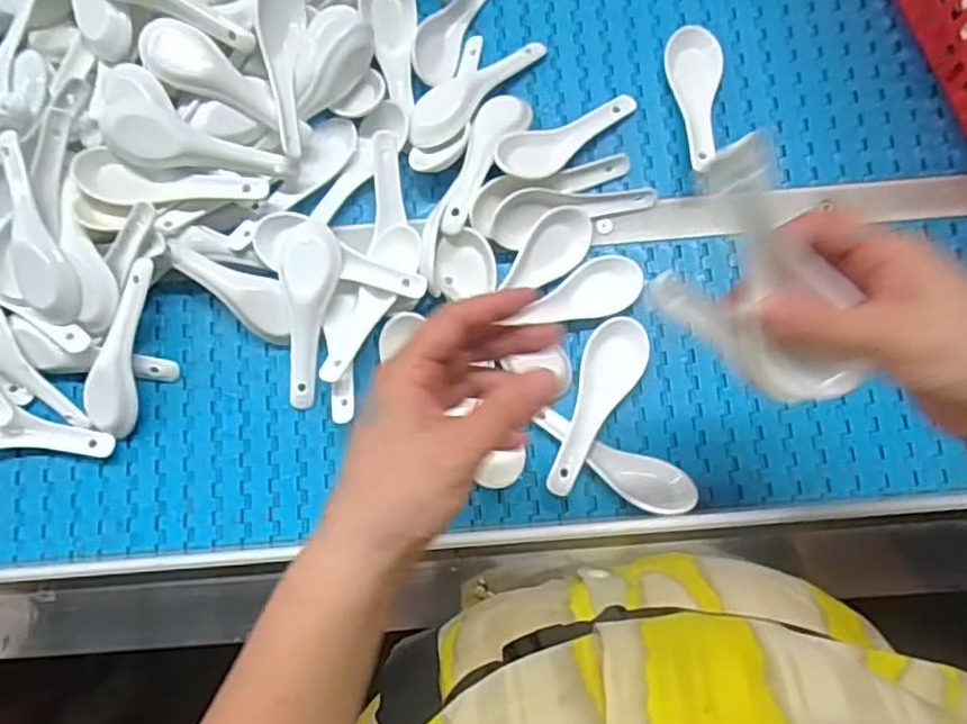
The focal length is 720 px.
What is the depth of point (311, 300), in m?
0.480
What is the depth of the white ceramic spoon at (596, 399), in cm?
47.8
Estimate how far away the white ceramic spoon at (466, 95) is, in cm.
52.8
